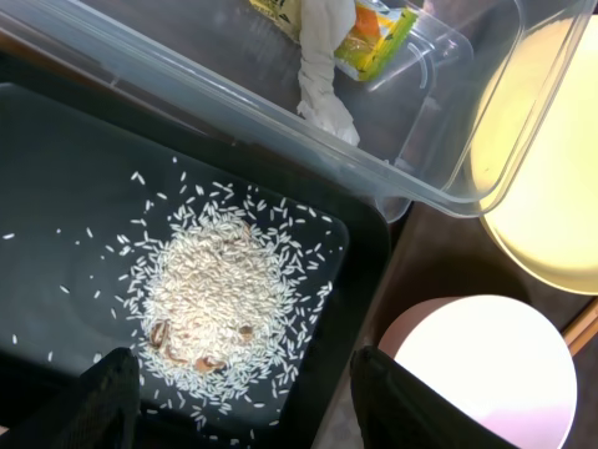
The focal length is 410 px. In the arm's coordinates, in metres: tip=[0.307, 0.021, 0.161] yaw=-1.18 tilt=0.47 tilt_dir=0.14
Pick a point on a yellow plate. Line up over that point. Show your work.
Yellow plate: pixel (561, 223)
Where the gripper would land: (209, 279)
Gap right in the image ≈ 0.250 m
Gap up in the image ≈ 0.037 m
Image right, in the arm's axes = (cos(yaw), sin(yaw)) = (cos(-1.18), sin(-1.18)) = (0.381, -0.925)
Image up, in the arm's axes = (-sin(yaw), cos(yaw)) = (0.925, 0.381)
Move = gap right × image right + gap up × image up = 0.250 × (0.381, -0.925) + 0.037 × (0.925, 0.381) = (0.129, -0.217) m
Goal = tip + move = (0.307, 0.021) + (0.129, -0.217) = (0.436, -0.196) m
Length of the move = √(0.129² + (-0.217)²) = 0.252 m
Lined up already (within 0.02 m)? 0.252 ≥ 0.02, so no
